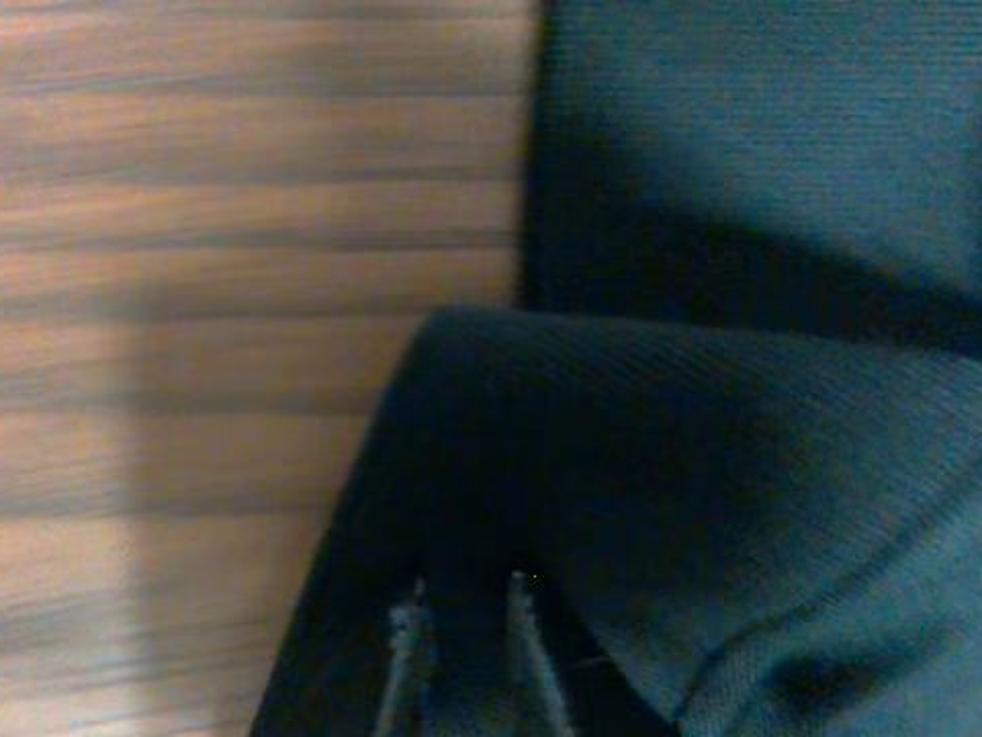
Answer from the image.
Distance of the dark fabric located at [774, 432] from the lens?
Approx. 104 mm.

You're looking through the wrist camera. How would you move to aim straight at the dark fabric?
Right: 49 mm / up: 17 mm.

